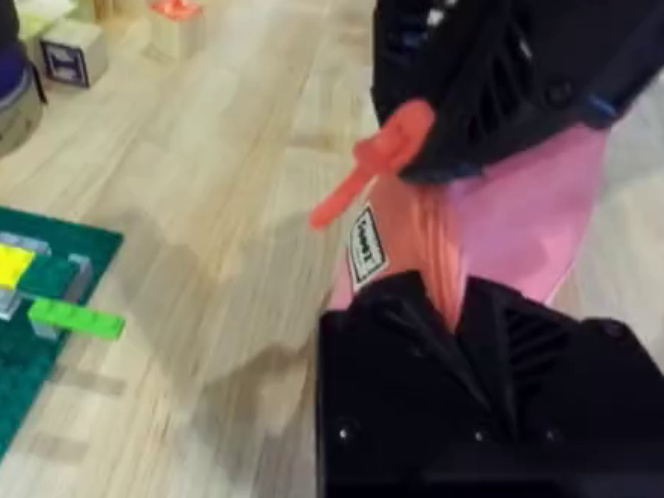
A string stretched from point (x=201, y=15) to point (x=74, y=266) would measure 26.6 cm.
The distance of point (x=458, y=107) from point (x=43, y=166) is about 24.8 cm.
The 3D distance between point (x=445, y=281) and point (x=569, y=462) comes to 7.9 cm.
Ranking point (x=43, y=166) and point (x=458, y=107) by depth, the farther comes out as point (x=43, y=166).
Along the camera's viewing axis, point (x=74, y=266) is 19.8 cm out.
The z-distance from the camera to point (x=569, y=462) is 10.8 cm.
